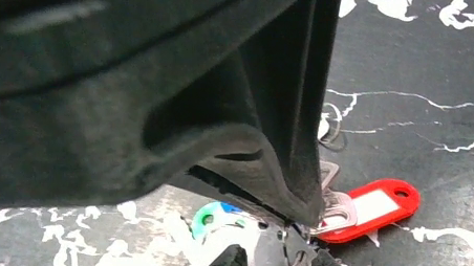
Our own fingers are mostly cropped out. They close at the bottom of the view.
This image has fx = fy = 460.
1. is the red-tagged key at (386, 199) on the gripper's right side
Yes
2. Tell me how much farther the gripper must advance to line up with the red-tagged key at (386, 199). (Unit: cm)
3.5 cm
